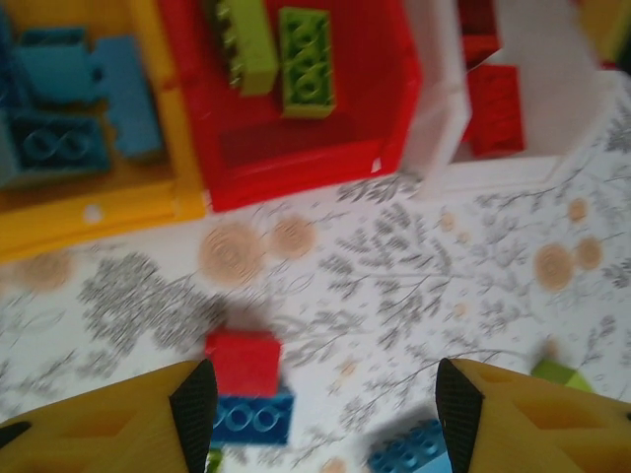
Operator: Relative to where the hand is now, is the blue lego at pixel [123, 84] left or right?
Robot: left
Operator: Can you see if the short blue brick at pixel [51, 54] is left of the fingertips?
Robot: Yes
Operator: In this picture, how far from the camera is the short blue brick at pixel [51, 54]? Use inches. Just the number.
Robot: 7.6
Operator: What's the tool-frame vertical offset between the gripper's line and the short blue brick at pixel [51, 54]? Use inches. Just the number. Use signs: + is down.
Robot: -2.8
Operator: What vertical jog, in the tool frame, puts the fingertips in line with the blue lego at pixel [123, 84]? Use inches. Just the number. Positive means down.
Robot: -2.2
